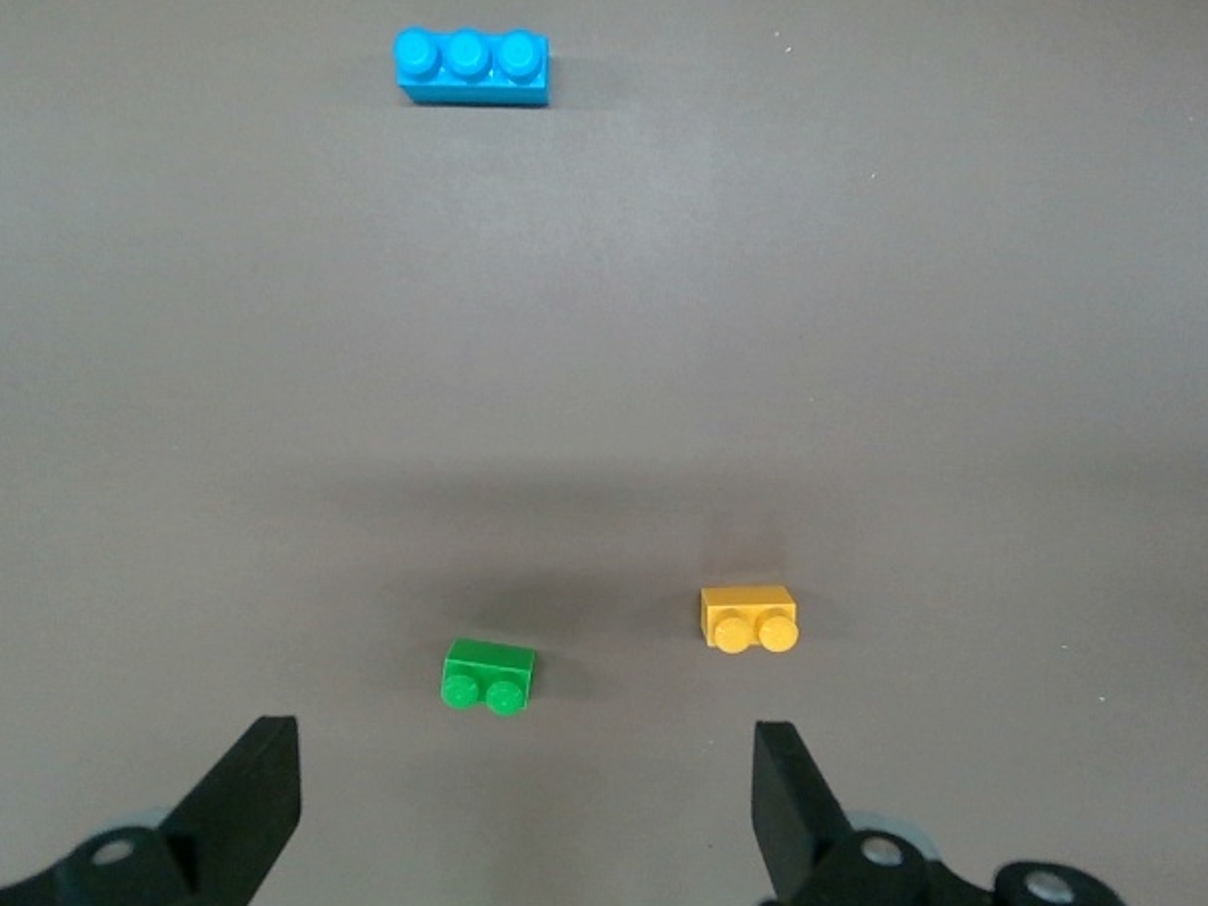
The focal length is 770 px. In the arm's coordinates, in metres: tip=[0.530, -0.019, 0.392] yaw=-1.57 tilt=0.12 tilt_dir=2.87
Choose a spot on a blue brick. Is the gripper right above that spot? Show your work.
Blue brick: at (467, 68)
Spot straight below the gripper: (581, 421)
Offset right in the picture ≈ -0.065 m
Offset up in the picture ≈ 0.229 m
Picture right, in the arm's axes = (cos(yaw), sin(yaw)) = (cos(-1.57), sin(-1.57)) = (0.001, -1.000)
Picture up, in the arm's axes = (-sin(yaw), cos(yaw)) = (1.000, 0.001)
Move = offset right × picture right + offset up × picture up = -0.065 × (0.001, -1.000) + 0.229 × (1.000, 0.001) = (0.229, 0.065) m
Goal = tip + move = (0.530, -0.019) + (0.229, 0.065) = (0.759, 0.046) m
Length of the move = √(0.229² + 0.065²) = 0.238 m
Lined up (within 0.02 m)? 0.238 ≥ 0.02, so no
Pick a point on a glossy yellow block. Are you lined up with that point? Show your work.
Glossy yellow block: at (742, 616)
Spot straight below the gripper: (581, 421)
Offset right in the picture ≈ 0.111 m
Offset up in the picture ≈ -0.132 m
Picture right, in the arm's axes = (cos(yaw), sin(yaw)) = (cos(-1.57), sin(-1.57)) = (0.001, -1.000)
Picture up, in the arm's axes = (-sin(yaw), cos(yaw)) = (1.000, 0.001)
Move = offset right × picture right + offset up × picture up = 0.111 × (0.001, -1.000) + (-0.132) × (1.000, 0.001) = (-0.132, -0.111) m
Goal = tip + move = (0.530, -0.019) + (-0.132, -0.111) = (0.398, -0.130) m
Length of the move = √((-0.132)² + (-0.111)²) = 0.172 m
Lined up (within 0.02 m)? 0.172 ≥ 0.02, so no
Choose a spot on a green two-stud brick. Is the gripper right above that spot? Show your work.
Green two-stud brick: at (489, 674)
Spot straight below the gripper: (581, 421)
Offset right in the picture ≈ -0.067 m
Offset up in the picture ≈ -0.173 m
Picture right, in the arm's axes = (cos(yaw), sin(yaw)) = (cos(-1.57), sin(-1.57)) = (0.001, -1.000)
Picture up, in the arm's axes = (-sin(yaw), cos(yaw)) = (1.000, 0.001)
Move = offset right × picture right + offset up × picture up = -0.067 × (0.001, -1.000) + (-0.173) × (1.000, 0.001) = (-0.173, 0.067) m
Goal = tip + move = (0.530, -0.019) + (-0.173, 0.067) = (0.357, 0.048) m
Length of the move = √((-0.173)² + 0.067²) = 0.186 m
Lined up (within 0.02 m)? 0.186 ≥ 0.02, so no
